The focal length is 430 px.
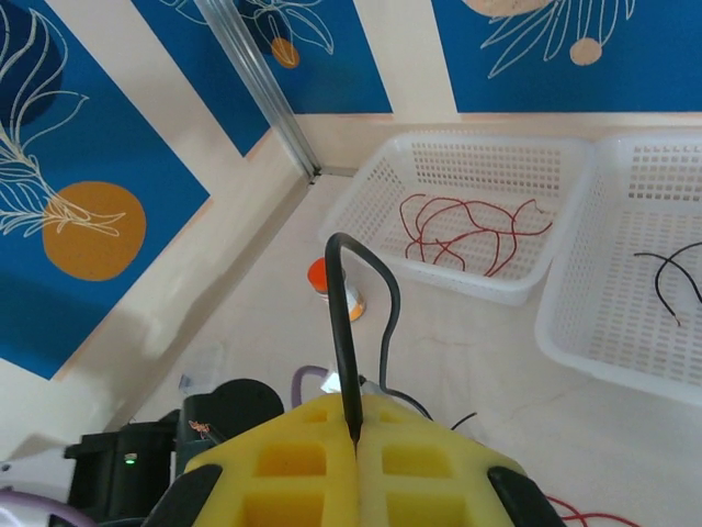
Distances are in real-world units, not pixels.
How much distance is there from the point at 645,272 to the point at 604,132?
0.664ft

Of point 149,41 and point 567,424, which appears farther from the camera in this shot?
point 149,41

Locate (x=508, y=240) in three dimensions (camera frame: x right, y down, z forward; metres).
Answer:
(0.241, -0.034, 0.650)

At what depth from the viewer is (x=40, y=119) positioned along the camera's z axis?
0.60m

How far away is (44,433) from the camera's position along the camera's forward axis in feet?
2.26

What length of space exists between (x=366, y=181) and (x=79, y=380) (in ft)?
1.93

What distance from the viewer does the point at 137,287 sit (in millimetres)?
763

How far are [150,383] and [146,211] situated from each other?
0.32m

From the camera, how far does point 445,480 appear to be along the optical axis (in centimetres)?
6.1

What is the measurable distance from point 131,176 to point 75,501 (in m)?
0.55

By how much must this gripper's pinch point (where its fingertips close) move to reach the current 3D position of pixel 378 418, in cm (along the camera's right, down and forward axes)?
(0.4, -0.4, -1.3)

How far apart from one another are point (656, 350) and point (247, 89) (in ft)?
2.62

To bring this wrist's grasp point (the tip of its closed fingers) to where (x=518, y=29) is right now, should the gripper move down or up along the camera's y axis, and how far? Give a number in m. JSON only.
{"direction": "up", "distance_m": 0.334}

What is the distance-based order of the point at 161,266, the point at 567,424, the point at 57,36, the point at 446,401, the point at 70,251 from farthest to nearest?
the point at 161,266 > the point at 70,251 > the point at 57,36 > the point at 446,401 > the point at 567,424

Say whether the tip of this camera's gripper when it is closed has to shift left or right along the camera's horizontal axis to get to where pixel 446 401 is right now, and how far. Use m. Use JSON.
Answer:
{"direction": "right", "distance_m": 0.124}

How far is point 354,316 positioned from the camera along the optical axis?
2.203ft

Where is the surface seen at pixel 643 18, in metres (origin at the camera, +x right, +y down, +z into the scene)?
(0.324, -0.270, 0.471)

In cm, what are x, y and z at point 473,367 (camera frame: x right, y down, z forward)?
(16.3, 13.5, 56.2)

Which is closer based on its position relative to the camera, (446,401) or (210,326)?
(446,401)

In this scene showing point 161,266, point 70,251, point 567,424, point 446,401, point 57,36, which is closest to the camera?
point 567,424

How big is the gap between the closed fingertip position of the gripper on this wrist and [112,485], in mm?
283

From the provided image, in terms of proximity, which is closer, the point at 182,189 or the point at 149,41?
the point at 149,41

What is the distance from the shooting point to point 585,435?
46.6cm

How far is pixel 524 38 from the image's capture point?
553mm

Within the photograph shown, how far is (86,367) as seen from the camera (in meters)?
0.72

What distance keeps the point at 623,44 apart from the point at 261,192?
68.3 centimetres

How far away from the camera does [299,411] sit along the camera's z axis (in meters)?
0.08
